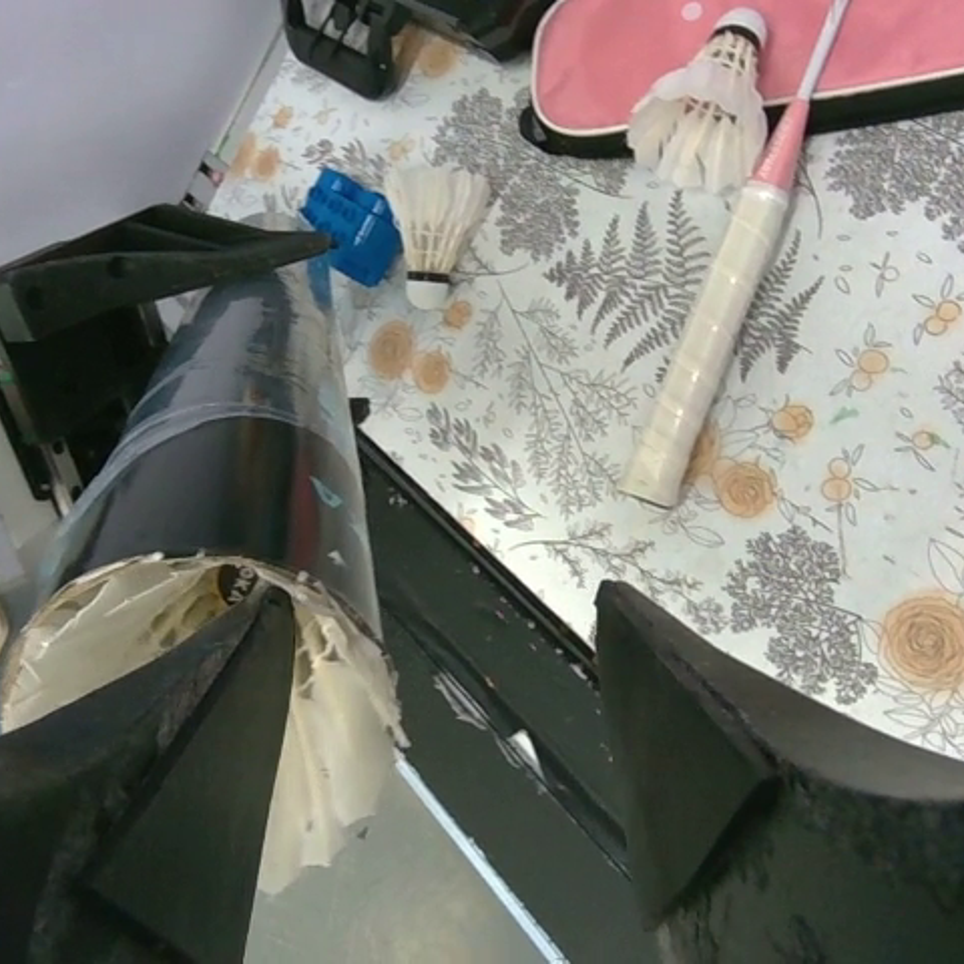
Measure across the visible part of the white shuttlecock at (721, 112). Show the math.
Real size ≈ 5.3 cm
Endpoints: (679, 70), (760, 151)
Apparent size = √((760 - 679)² + (151 - 70)²) = 115 px
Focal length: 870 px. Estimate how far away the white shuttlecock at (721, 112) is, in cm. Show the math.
Depth = focal length · real size / apparent size = 870 · 5.3 / 115 = 40.1 cm
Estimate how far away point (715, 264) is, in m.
0.422
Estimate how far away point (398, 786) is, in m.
0.526
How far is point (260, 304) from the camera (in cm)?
28.9
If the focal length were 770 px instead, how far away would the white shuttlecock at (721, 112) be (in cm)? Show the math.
Depth = focal length · real size / apparent size = 770 · 5.3 / 115 = 35.5 cm
